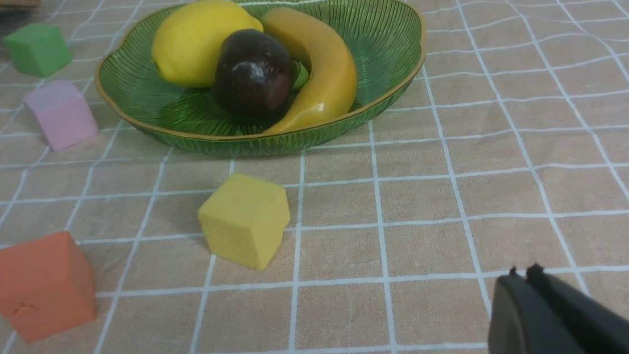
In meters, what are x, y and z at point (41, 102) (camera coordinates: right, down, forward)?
(-0.194, -0.053, 0.375)

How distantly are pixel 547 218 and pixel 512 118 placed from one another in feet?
0.317

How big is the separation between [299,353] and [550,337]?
17.2 centimetres

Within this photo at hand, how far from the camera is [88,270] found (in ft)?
0.930

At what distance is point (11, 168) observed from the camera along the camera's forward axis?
379 mm

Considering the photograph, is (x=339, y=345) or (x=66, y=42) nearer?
(x=339, y=345)

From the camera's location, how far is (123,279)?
0.288 metres

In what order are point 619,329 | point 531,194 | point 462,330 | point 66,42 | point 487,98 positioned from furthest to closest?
point 66,42, point 487,98, point 531,194, point 462,330, point 619,329

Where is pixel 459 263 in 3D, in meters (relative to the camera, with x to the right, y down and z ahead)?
(0.077, 0.046, 0.270)

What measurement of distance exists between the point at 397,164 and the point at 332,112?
0.183ft

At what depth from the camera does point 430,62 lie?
42.9cm

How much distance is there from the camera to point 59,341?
26.2 cm

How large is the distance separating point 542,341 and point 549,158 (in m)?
0.266

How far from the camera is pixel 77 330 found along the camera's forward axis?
26.6 centimetres

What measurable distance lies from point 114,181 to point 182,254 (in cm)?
9.3

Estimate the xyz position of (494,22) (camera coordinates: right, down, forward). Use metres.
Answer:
(0.162, -0.139, 0.466)

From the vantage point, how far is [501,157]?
32.9 cm

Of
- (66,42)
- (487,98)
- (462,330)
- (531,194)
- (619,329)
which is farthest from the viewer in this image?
(66,42)

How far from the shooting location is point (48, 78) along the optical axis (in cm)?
47.8

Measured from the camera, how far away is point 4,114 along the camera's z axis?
43.7cm

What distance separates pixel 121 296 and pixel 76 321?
0.025m

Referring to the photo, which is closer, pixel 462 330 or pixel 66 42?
pixel 462 330

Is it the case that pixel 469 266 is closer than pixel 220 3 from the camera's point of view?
Yes
